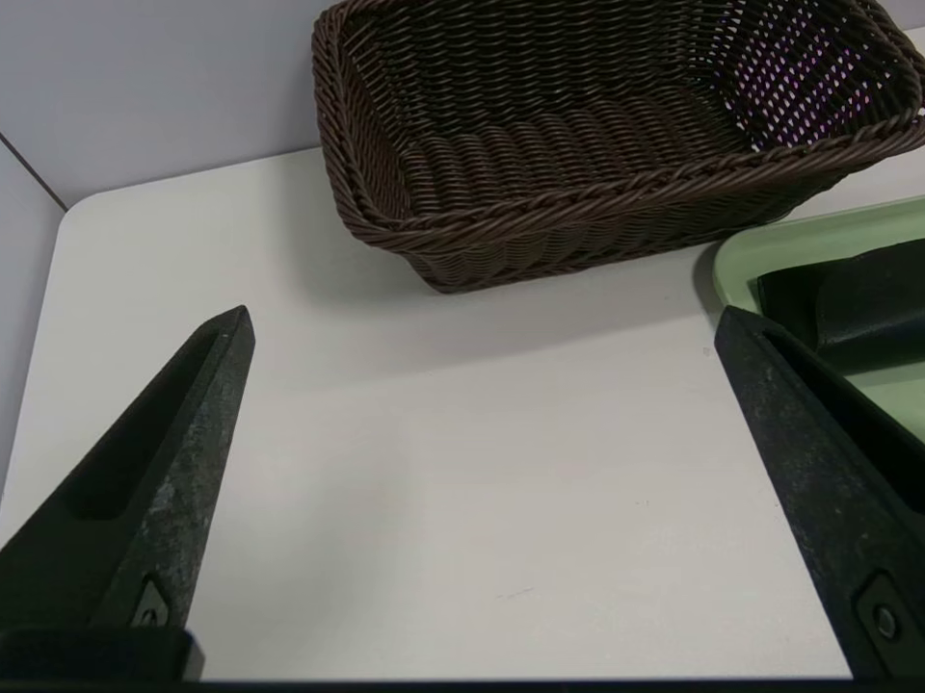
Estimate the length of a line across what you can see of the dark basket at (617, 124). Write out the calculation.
Actual size ≈ 28.6 cm
Edge pixels: (322, 146), (919, 146)
Size in the image = 919 − 322 = 597 px
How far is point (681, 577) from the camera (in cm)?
29.1
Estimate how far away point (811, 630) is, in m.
0.273
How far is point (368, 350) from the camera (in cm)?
37.6
